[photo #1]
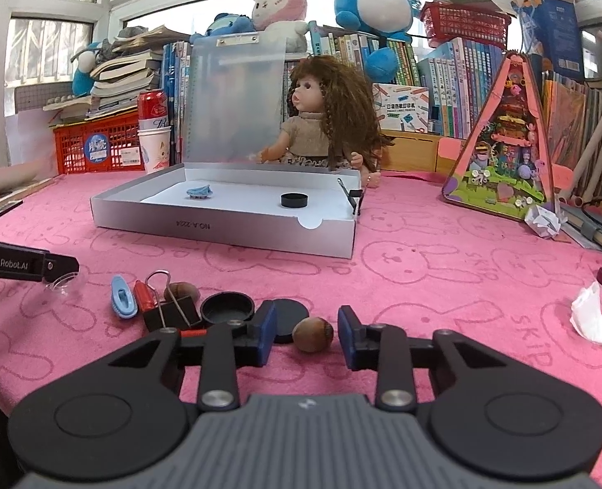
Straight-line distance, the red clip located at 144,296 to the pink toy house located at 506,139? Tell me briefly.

About 47.3 cm, straight-line.

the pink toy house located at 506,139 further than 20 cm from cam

yes

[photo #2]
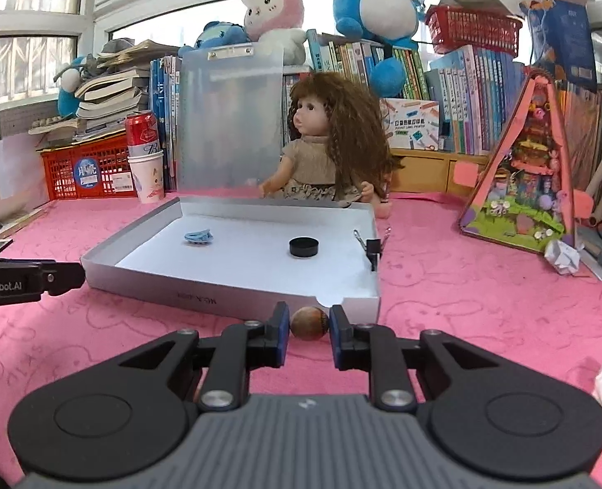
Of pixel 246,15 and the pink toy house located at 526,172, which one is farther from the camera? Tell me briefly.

Pixel 246,15 is further.

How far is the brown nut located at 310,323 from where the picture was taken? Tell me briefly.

Maybe 13.5 cm.

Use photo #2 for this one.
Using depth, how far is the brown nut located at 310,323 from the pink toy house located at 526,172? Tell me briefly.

It comes to 38.1 cm.

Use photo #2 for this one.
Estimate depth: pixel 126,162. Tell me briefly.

Maybe 59.3 cm.

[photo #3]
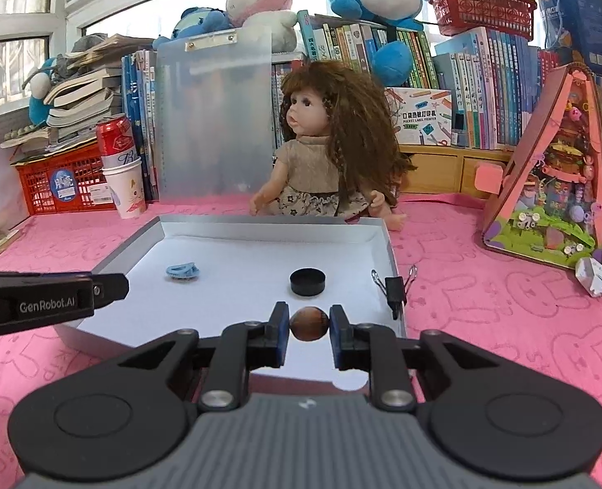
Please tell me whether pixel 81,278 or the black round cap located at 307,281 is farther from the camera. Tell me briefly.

The black round cap located at 307,281, by depth.

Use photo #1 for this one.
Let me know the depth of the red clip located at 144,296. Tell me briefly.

Around 18.5 cm.

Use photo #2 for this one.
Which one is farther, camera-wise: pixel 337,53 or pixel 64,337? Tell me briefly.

I'd go with pixel 337,53.

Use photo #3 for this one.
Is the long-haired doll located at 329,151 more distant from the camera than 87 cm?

no

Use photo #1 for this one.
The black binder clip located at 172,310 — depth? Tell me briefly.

17.0 cm from the camera.

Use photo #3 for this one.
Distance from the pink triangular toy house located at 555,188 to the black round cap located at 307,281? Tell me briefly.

The distance is about 31.5 cm.

